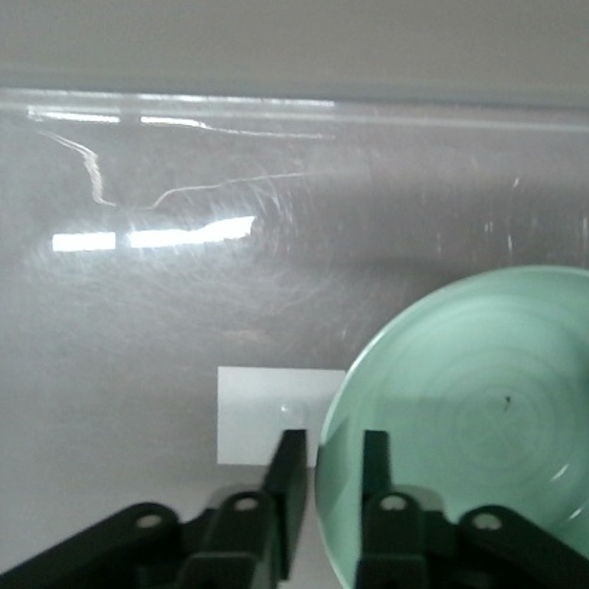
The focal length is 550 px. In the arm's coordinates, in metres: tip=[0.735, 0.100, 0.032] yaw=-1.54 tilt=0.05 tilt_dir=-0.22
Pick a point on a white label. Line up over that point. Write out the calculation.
White label: at (263, 413)
Spot straight below the gripper: (332, 484)
Gap right in the picture ≈ -0.026 m
Gap up in the picture ≈ 0.013 m
Picture right, in the arm's axes = (cos(yaw), sin(yaw)) = (cos(-1.54), sin(-1.54)) = (0.031, -1.000)
Picture up, in the arm's axes = (-sin(yaw), cos(yaw)) = (1.000, 0.031)
Move = gap right * picture right + gap up * picture up = -0.026 * (0.031, -1.000) + 0.013 * (1.000, 0.031) = (0.012, 0.026) m
Goal = tip + move = (0.735, 0.100) + (0.012, 0.026) = (0.747, 0.126) m
Length of the move = sqrt(0.012^2 + 0.026^2) = 0.029 m
Lined up to begin with (within 0.02 m)? 0.029 >= 0.02, so no
